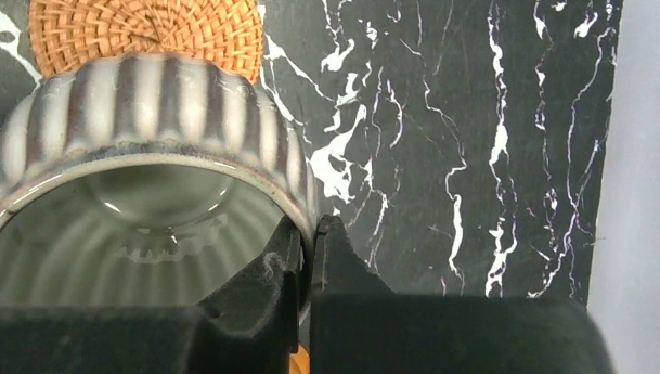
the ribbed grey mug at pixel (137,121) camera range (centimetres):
10.1
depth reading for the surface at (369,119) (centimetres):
27.4
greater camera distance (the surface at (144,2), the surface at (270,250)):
surface at (144,2)
